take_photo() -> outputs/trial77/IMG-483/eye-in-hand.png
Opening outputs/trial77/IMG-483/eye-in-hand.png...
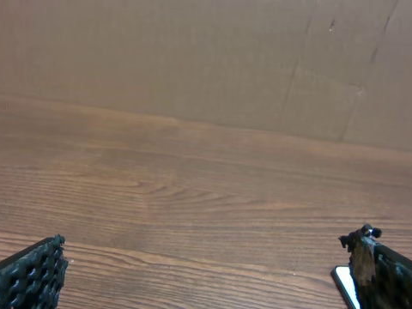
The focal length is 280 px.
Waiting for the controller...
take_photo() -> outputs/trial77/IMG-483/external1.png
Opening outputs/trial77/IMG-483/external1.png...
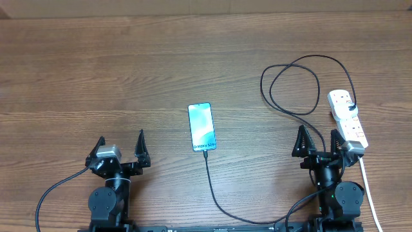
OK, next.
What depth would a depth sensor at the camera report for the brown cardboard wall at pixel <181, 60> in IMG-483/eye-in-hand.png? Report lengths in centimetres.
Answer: 57.0 centimetres
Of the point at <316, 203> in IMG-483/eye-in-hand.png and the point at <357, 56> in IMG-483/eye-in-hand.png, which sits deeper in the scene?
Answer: the point at <357, 56> in IMG-483/eye-in-hand.png
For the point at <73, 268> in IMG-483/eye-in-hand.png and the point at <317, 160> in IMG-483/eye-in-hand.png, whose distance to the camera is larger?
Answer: the point at <317, 160> in IMG-483/eye-in-hand.png
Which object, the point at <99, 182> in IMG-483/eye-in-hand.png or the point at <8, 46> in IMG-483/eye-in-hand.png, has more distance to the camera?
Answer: the point at <8, 46> in IMG-483/eye-in-hand.png
